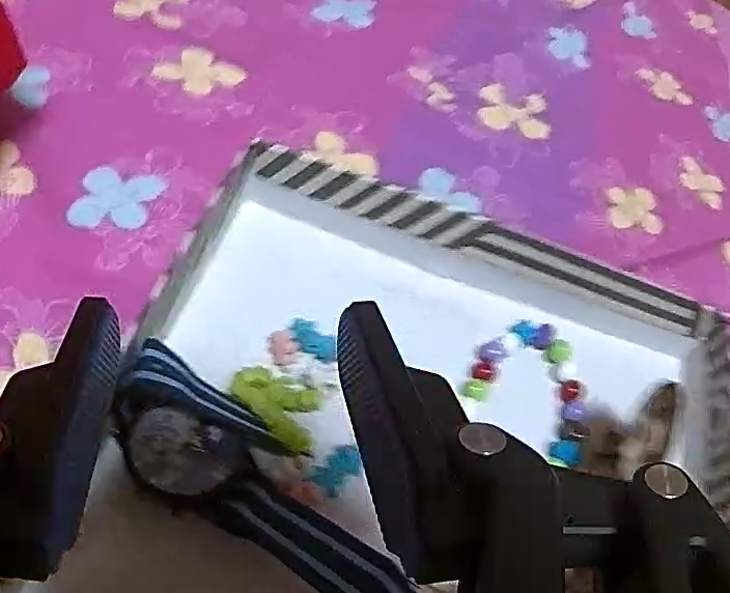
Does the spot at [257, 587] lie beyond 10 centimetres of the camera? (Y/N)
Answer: Y
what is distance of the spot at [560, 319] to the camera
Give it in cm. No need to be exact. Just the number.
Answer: 27
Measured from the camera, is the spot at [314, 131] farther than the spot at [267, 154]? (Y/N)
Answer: Y
